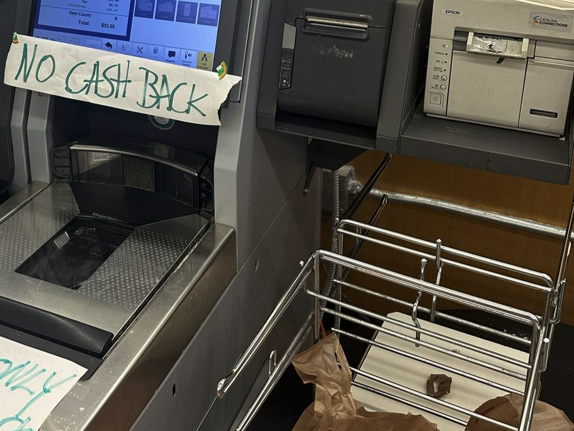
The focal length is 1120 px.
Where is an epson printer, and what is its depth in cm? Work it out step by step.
Location: (500, 57)
Edge pixels: (433, 8), (569, 105)
Size in the image = √((569 - 433)² + (105 - 8)²) = 167 px
Physical size ≈ 21.0 cm
Depth = focal length · physical size / size in the image = 1120 · 21.0 / 167 = 140.8 cm
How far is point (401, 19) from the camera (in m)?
1.426
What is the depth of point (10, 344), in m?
1.350
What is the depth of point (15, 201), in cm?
162.1
